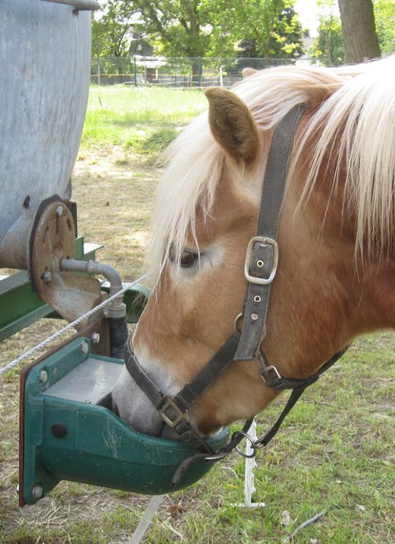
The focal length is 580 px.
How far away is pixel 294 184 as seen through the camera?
121 centimetres

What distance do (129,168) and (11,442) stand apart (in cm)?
725

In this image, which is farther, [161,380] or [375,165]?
[161,380]

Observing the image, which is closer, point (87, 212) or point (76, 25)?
point (76, 25)

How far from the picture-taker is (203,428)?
4.75 ft

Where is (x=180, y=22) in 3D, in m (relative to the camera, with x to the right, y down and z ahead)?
(-1.03, -14.81, 34.31)

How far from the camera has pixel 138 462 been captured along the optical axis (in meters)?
1.45

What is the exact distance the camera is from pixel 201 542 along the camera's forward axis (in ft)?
6.63

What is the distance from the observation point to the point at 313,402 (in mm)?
2965

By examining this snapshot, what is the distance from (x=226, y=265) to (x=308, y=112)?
38cm

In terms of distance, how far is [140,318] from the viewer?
1438 mm

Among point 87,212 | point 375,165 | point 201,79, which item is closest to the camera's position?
point 375,165

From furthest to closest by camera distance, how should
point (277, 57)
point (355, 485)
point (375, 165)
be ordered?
point (277, 57)
point (355, 485)
point (375, 165)

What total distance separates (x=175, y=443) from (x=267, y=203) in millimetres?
659

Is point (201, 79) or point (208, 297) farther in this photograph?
point (201, 79)

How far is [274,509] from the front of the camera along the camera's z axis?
2180 mm

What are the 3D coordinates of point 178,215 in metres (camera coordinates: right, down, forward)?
(-0.04, -0.12, 1.27)

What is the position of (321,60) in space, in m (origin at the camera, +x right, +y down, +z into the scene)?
(5.79, -9.91, 27.09)

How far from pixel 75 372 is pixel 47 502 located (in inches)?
31.8

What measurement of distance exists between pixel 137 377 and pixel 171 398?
0.10 metres

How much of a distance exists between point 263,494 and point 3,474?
106 centimetres

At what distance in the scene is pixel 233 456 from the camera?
8.40ft

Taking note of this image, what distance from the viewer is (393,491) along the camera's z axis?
2299 millimetres
